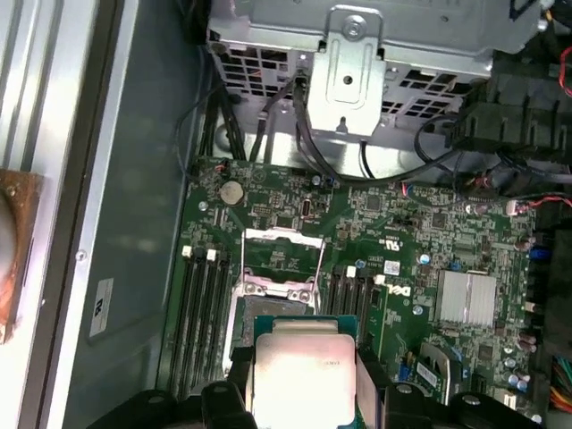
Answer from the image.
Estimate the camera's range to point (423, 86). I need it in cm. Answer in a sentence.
The range from the camera to point (423, 86) is 26.2 cm.
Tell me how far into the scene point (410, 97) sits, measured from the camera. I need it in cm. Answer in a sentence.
In this image, the depth of point (410, 97) is roughly 28.4 cm.
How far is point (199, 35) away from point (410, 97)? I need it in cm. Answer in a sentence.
The straight-line distance between point (199, 35) and point (410, 97) is 17.0 cm.
